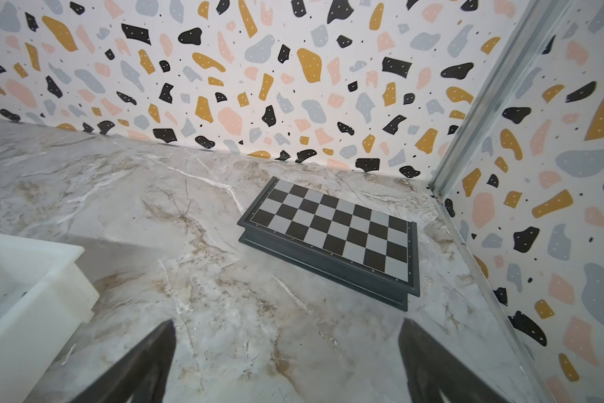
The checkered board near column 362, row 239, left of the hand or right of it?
I'm going with right.

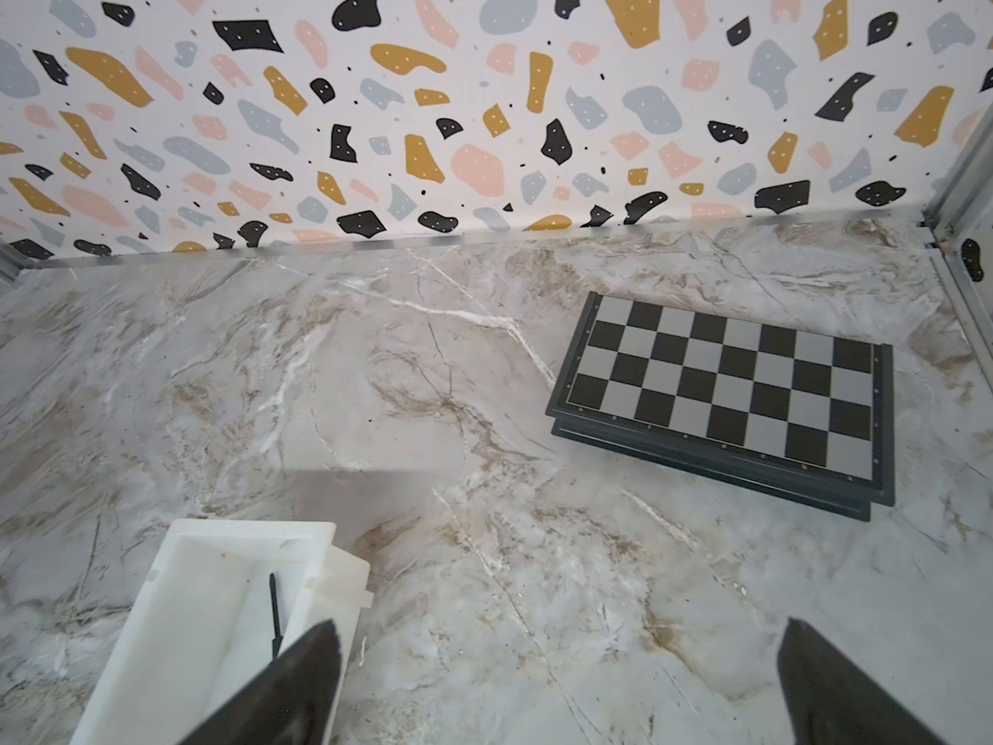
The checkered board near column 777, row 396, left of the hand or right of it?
I'm going with right.

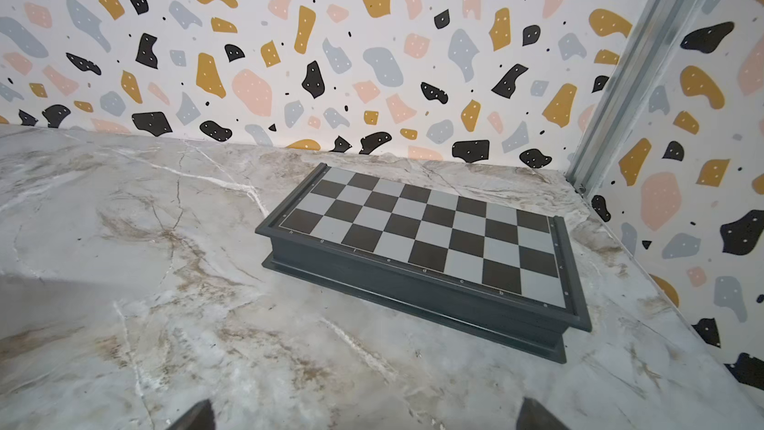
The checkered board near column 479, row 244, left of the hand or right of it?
I'm going with right.

